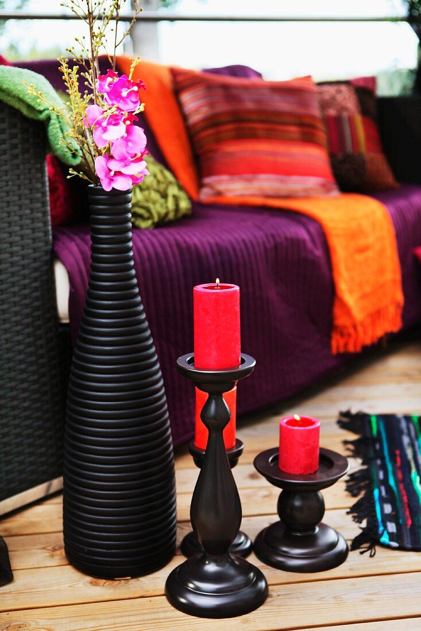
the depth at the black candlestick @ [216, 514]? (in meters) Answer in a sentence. From where the picture was taken, the black candlestick @ [216, 514] is about 1.72m away.
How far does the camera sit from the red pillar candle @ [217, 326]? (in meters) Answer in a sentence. The red pillar candle @ [217, 326] appears at a camera distance of 1.68m.
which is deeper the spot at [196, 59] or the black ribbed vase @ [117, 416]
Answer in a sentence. Between the spot at [196, 59] and the black ribbed vase @ [117, 416], the object deeper in the scene is the spot at [196, 59].
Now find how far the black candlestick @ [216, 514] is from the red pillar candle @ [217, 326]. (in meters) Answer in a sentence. The vector from the red pillar candle @ [217, 326] to the black candlestick @ [216, 514] has a length of 0.29m.
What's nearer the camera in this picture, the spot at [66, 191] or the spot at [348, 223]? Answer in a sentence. Between the spot at [66, 191] and the spot at [348, 223], the one that comes first in depth is the spot at [66, 191].
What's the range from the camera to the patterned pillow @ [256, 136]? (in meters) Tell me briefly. The camera is separated from the patterned pillow @ [256, 136] by 2.88m.
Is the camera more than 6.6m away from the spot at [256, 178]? Nope
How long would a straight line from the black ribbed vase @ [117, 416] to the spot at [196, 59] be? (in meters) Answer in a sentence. The direct distance between the black ribbed vase @ [117, 416] and the spot at [196, 59] works out to 1.92m.
